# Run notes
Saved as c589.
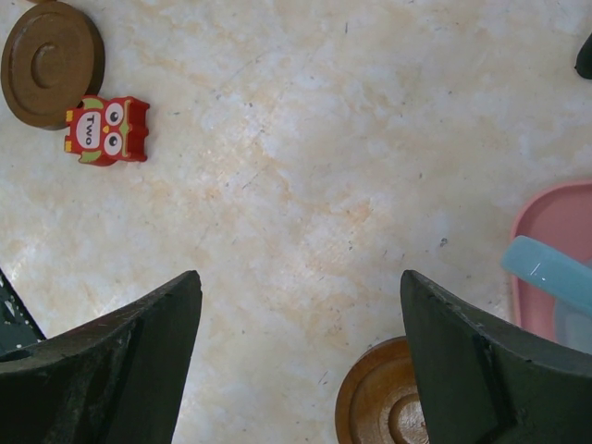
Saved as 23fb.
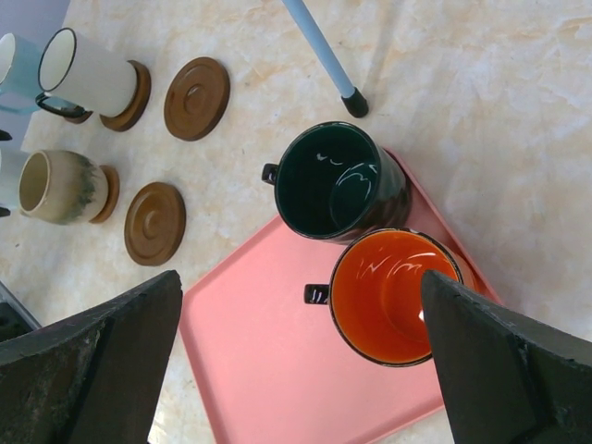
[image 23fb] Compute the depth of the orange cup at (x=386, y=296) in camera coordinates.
Around 31.9 cm
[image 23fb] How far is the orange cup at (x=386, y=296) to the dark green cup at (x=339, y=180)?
Around 11.3 cm
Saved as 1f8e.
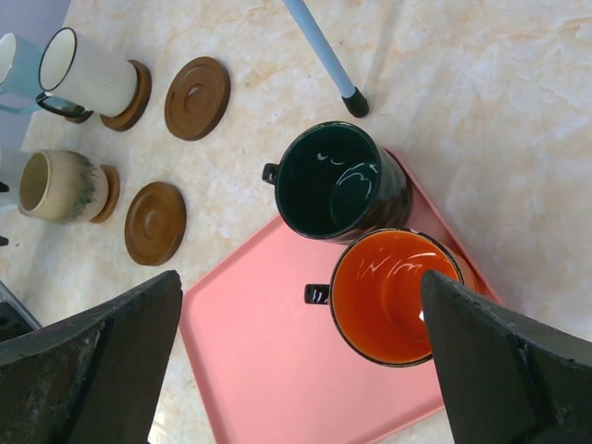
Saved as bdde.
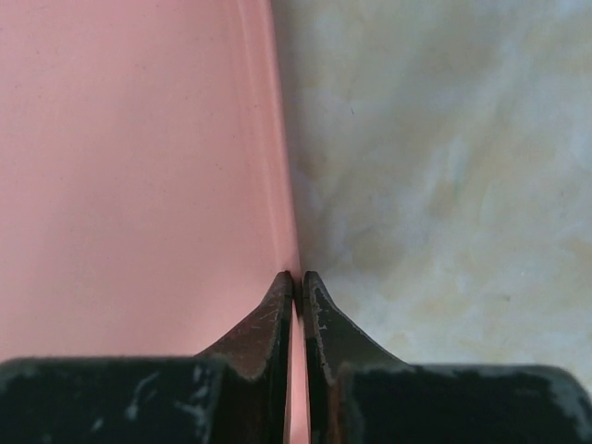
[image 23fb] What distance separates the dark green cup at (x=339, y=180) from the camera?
Around 36.6 cm
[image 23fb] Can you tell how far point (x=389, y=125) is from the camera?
Around 36.8 cm
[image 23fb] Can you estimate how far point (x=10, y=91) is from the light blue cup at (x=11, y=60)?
Around 4.3 cm
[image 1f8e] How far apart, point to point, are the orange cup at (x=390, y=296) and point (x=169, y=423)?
Around 31.2 cm
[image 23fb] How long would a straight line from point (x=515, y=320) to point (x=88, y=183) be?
Around 56.9 cm
